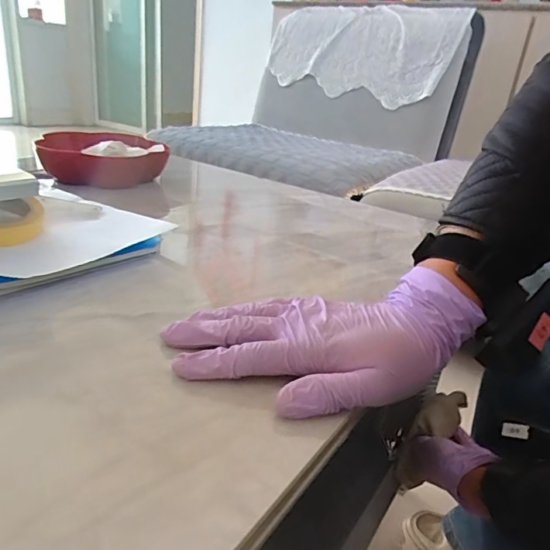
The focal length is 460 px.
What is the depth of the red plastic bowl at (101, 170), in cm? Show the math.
Endpoints: (34, 145), (169, 156)
Actual span ≈ 19.9 cm
Span in the image = √((169 − 34)² + (156 − 145)²) = 135 px
Distance = focal length × actual span / span in the image = 460 × 19.9 / 135 = 67.8 cm
